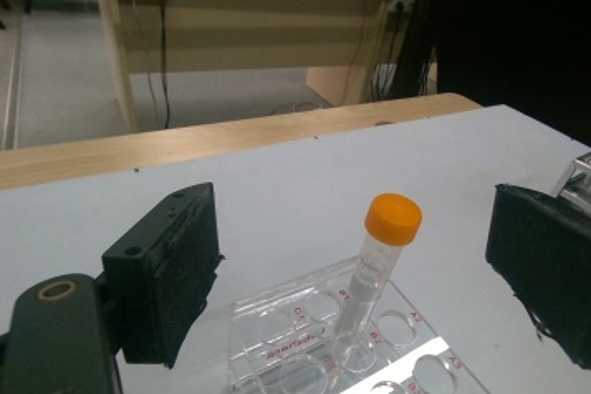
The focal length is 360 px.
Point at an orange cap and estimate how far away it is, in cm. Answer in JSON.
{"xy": [393, 219], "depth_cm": 13.8}
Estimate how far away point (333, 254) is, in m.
0.29
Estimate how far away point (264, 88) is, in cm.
228.2
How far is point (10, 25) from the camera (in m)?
2.63
